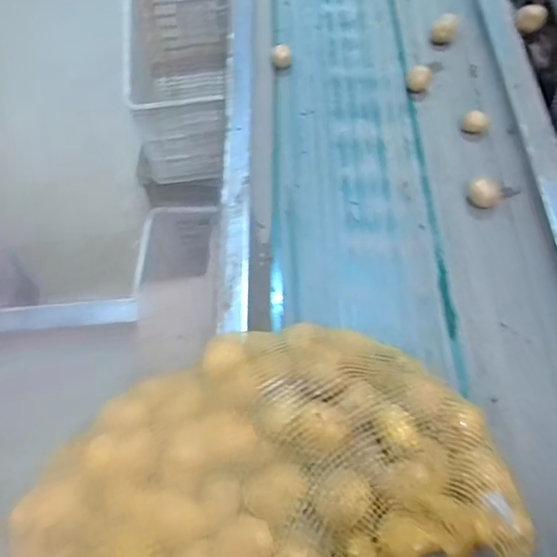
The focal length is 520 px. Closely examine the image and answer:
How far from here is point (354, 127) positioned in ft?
2.87

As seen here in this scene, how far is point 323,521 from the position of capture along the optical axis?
45.0 cm

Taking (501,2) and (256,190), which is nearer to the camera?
(256,190)

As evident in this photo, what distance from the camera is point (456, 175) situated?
80.5cm

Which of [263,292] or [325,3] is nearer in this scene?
[263,292]

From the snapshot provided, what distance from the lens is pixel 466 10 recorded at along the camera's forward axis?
3.184ft

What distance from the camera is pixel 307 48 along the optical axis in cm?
96.7

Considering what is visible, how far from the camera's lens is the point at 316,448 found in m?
0.48

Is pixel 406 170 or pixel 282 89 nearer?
pixel 406 170

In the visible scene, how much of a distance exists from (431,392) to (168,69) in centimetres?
142.8

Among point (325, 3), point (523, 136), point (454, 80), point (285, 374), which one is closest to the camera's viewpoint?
point (285, 374)

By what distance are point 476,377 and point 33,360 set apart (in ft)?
2.25

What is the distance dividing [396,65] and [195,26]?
836 millimetres

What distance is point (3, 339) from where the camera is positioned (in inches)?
32.85

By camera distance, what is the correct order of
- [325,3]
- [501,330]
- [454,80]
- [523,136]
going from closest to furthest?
1. [501,330]
2. [523,136]
3. [454,80]
4. [325,3]

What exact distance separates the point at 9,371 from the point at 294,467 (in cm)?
57.7

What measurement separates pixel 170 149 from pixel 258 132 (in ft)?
1.94

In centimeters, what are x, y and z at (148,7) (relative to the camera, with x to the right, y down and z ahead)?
(-36.9, -77.0, 150.1)

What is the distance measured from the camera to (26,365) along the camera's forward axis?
0.84 metres

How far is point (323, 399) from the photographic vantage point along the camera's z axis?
19.93 inches

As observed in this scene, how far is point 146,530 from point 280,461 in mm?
164

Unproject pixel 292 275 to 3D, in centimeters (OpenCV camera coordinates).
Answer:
(1.9, -0.4, 73.3)

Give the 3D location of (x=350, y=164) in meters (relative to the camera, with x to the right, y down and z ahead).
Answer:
(0.115, -0.182, 0.836)
